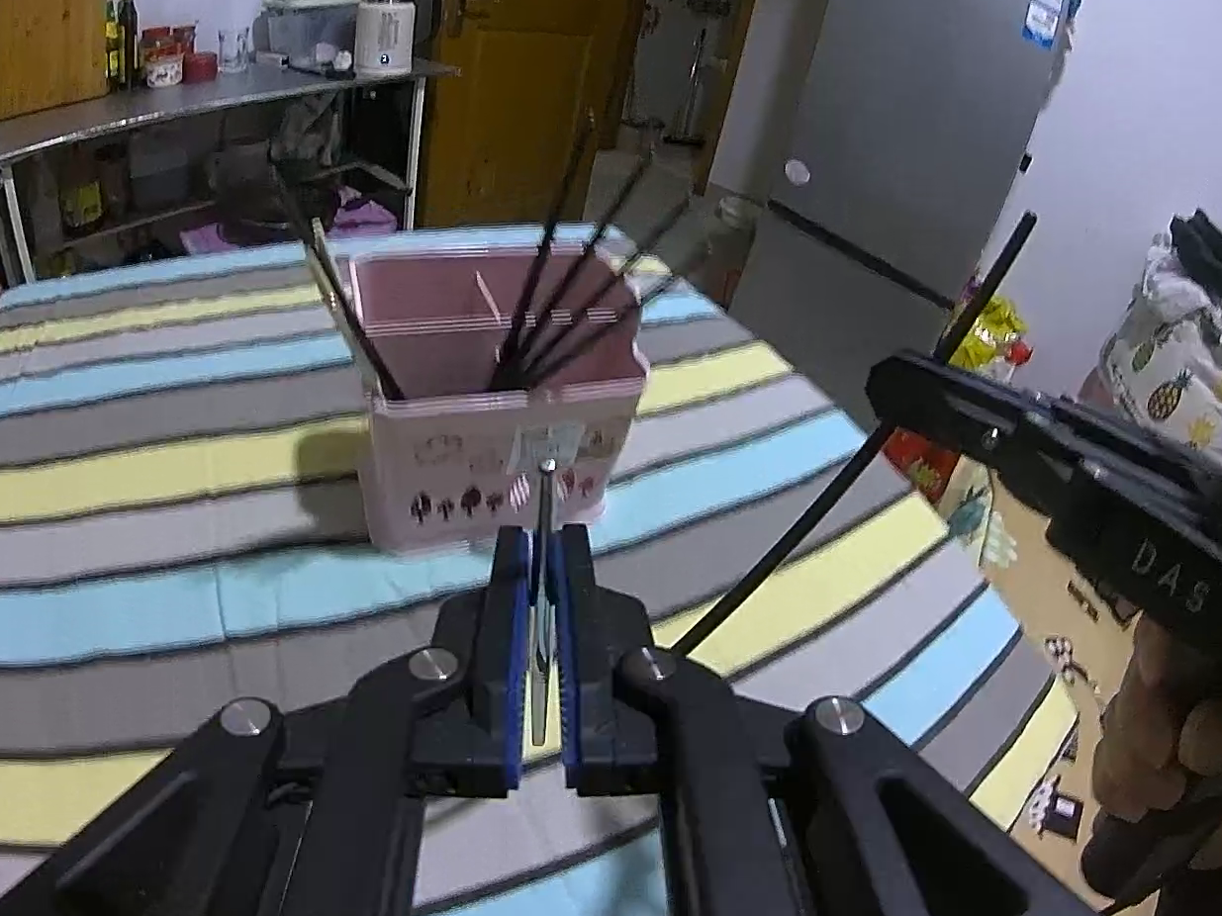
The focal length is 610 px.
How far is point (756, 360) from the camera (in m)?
0.53
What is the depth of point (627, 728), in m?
0.07
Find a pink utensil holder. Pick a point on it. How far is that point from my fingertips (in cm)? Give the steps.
Where the fingertips would meet: at (536, 545), depth ≈ 13.1 cm
Pink utensil holder: at (449, 458), depth ≈ 29.8 cm
Forward = object depth - fingertip depth = 29.8 - 13.1 = 16.7 cm
Right of the fingertips ≈ -4.3 cm
Down from the fingertips ≈ 0.1 cm
Straight-line distance = √(forward² + right² + down²) = √(16.7² + (-4.3)² + 0.1²) = 17.2 cm
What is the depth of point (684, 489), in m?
0.40
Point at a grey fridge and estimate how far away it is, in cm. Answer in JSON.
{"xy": [928, 78], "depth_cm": 88.8}
